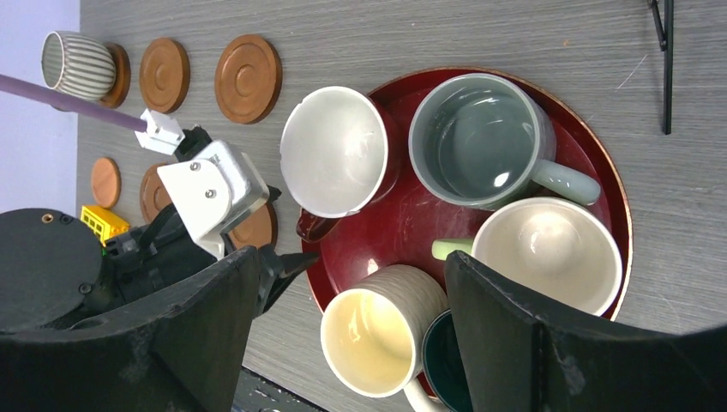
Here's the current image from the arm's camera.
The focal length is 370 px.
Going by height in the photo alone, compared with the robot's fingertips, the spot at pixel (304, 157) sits higher.
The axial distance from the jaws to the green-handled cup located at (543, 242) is 2.5 inches.
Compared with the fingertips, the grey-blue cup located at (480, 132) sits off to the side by 4.4 inches to the right.
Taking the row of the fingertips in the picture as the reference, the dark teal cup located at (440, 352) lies below it.
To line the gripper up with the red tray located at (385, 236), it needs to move 1.2 inches to the right.
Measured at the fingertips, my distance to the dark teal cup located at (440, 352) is 6.9 inches.
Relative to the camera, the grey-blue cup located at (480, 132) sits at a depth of 13.1 inches.
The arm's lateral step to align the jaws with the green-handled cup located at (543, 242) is 5.1 inches to the right.
